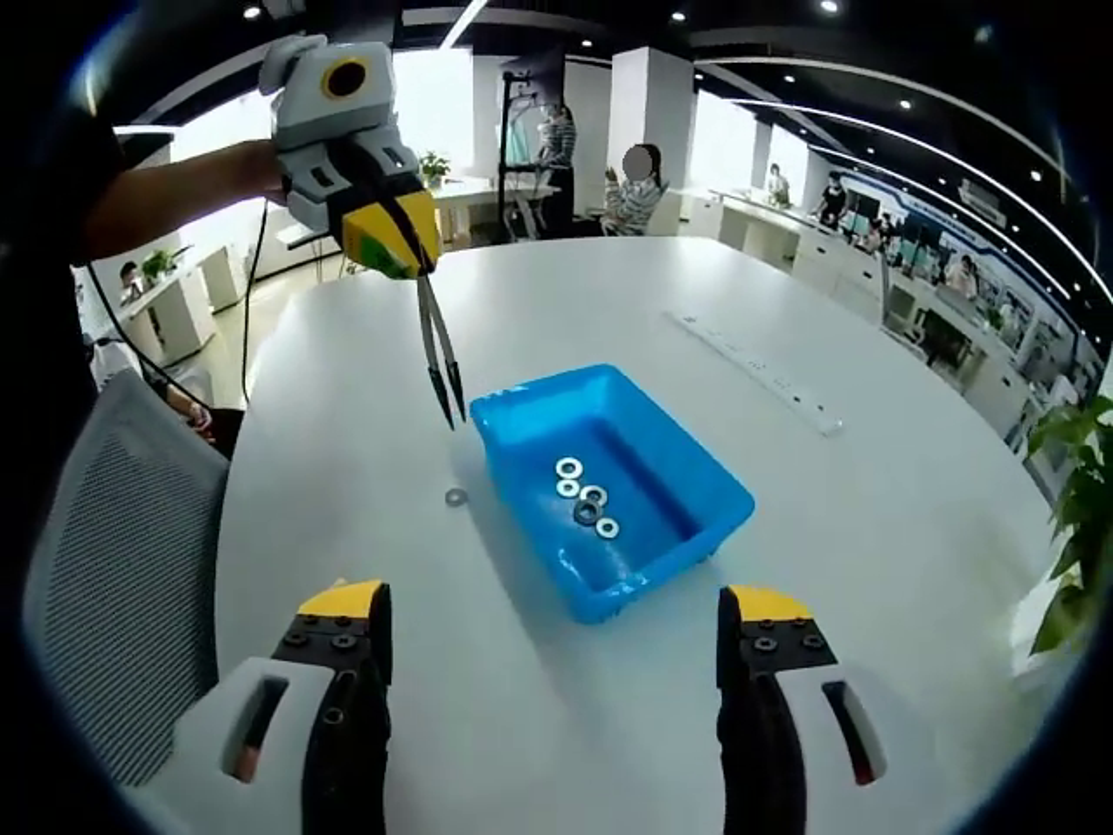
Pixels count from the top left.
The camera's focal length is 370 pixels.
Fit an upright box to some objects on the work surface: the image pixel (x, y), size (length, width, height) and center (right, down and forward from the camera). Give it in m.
- blue plastic bin: [673, 503]; [0.173, 0.127, 0.053]; [0.029, 0.040, 0.238] m

